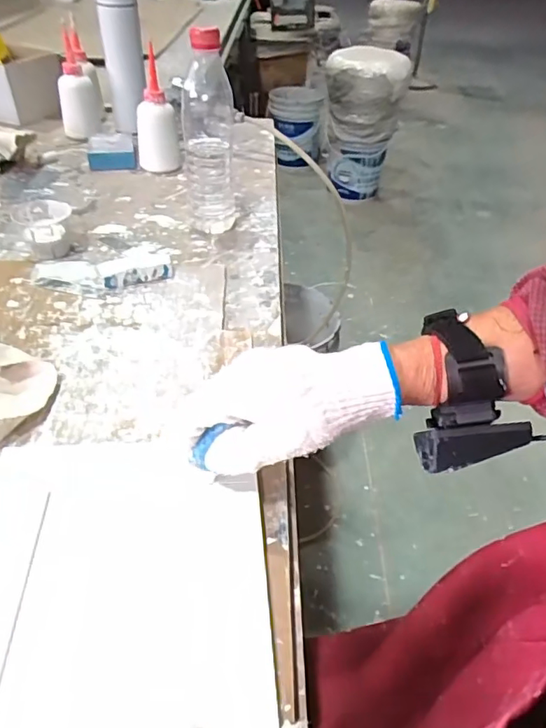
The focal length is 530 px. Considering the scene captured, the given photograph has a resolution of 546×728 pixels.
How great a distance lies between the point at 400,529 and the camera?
1260mm

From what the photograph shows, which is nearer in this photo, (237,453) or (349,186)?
(237,453)

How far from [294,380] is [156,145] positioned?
1.958 ft

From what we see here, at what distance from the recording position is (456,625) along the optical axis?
13.93 inches

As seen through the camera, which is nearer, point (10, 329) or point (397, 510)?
point (10, 329)

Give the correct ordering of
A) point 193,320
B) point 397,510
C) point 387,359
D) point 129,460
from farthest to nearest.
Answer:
point 397,510 > point 193,320 > point 129,460 > point 387,359

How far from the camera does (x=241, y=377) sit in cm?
34.3

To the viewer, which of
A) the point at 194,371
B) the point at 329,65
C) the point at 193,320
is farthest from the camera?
the point at 329,65

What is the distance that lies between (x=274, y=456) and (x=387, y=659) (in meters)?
0.166

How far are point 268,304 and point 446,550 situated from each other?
0.902 metres

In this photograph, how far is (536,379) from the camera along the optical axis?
0.317 m

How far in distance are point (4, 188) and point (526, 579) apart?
2.527 feet

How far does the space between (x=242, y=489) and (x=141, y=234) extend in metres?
0.418

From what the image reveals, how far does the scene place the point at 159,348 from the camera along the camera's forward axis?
1.615ft

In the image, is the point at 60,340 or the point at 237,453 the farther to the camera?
the point at 60,340

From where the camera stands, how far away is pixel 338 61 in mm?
2279

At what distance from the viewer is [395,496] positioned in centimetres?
131.1

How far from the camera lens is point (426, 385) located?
319 millimetres

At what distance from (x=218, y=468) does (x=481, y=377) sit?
6.69 inches

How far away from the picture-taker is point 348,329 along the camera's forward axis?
1847 mm

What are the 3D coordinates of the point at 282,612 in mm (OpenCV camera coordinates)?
(6, 148, 319)

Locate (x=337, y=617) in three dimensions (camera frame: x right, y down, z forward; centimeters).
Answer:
(12.8, 50.9, 106.9)

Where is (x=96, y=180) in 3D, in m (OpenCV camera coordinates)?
(-0.262, -0.273, 0.791)
